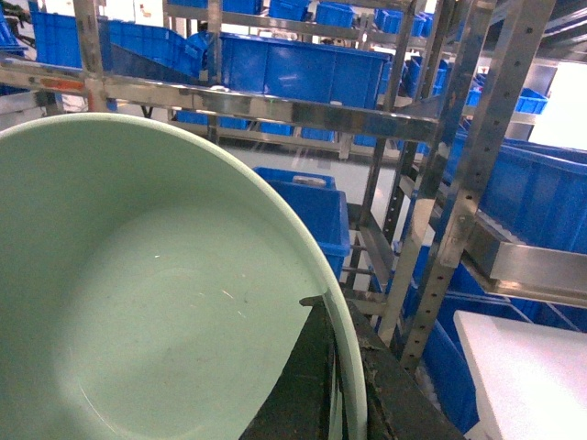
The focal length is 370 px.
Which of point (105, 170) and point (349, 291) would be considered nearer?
point (105, 170)

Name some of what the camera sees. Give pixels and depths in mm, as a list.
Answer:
- white table (523, 367): 653 mm
- green bowl (138, 302): 118 mm

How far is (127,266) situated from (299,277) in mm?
60

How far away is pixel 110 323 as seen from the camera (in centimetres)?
11.8

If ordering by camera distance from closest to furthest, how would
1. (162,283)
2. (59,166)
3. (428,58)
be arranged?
(59,166)
(162,283)
(428,58)

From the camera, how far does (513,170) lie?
794mm

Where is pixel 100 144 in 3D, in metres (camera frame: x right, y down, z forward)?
(-0.045, -0.019, 0.084)

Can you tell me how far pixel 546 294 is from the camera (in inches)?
26.79

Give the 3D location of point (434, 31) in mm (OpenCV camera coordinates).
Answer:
(411, -600, 1109)

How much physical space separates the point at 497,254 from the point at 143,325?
2.237ft

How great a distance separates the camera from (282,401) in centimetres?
6.4

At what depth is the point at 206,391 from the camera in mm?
114

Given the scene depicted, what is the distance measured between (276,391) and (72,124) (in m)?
0.07

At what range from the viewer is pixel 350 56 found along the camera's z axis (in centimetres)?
97.9

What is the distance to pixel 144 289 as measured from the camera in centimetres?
11.8

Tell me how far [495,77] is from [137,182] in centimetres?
72.0

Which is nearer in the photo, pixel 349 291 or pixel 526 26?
pixel 526 26

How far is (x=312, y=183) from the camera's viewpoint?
1.38m
